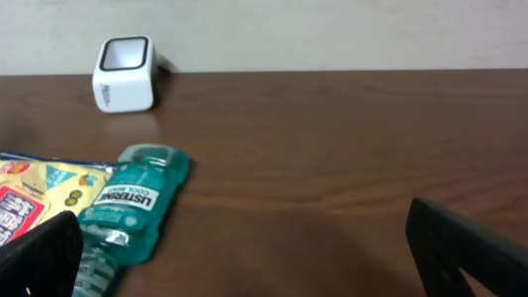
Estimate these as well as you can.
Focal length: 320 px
Prompt: Along the gripper's pointing direction, how far is the fingertip plane from the snack bag at (35, 188) (cm)? Roughly is fine. Just the number.
Response: 18

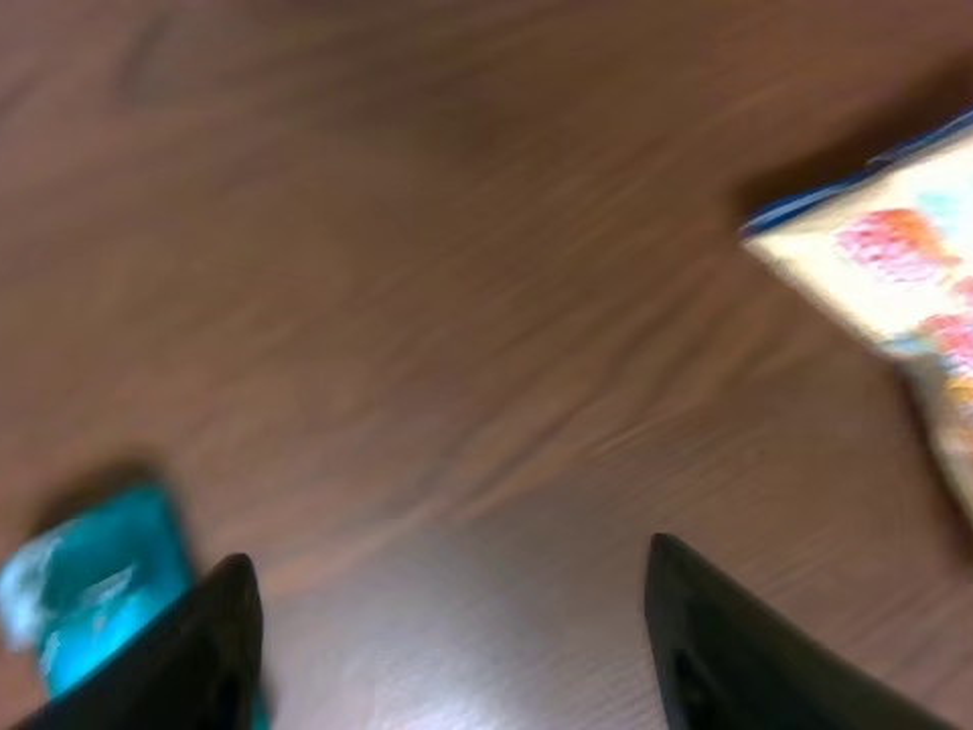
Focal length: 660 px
Prompt: Along the gripper's pointing direction, how far is the fingertip plane from the packet at (933, 250) (cm)? Roughly is fine. Just the number.
Response: 21

